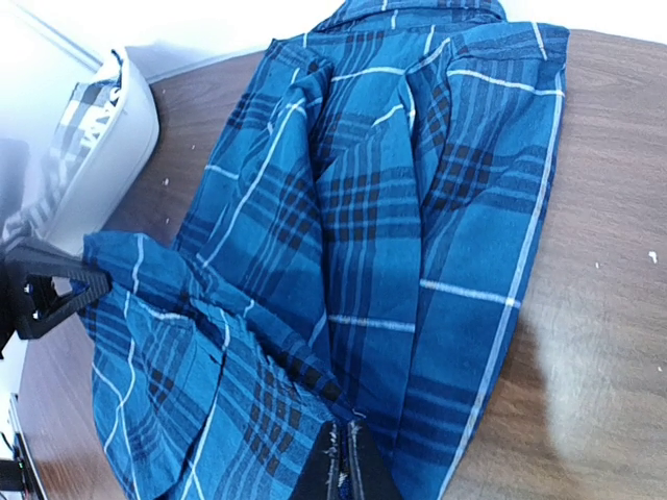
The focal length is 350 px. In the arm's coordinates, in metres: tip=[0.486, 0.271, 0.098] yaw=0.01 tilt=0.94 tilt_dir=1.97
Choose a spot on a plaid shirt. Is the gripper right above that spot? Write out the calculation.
Plaid shirt: pixel (341, 278)
Where the gripper would land: (416, 419)
Offset right in the image ≈ -0.034 m
Offset up in the image ≈ 0.075 m
Image right, in the arm's axes = (cos(yaw), sin(yaw)) = (cos(0.01), sin(0.01)) = (1.000, 0.010)
Image up, in the arm's axes = (-sin(yaw), cos(yaw)) = (-0.010, 1.000)
Move = offset right · image right + offset up · image up = -0.034 · (1.000, 0.010) + 0.075 · (-0.010, 1.000) = (-0.035, 0.075) m
Target = tip + move = (0.486, 0.271) + (-0.035, 0.075) = (0.451, 0.346) m
Distance to move = √((-0.035)² + 0.075²) = 0.083 m
Lined up (within 0.02 m)? 0.083 ≥ 0.02, so no
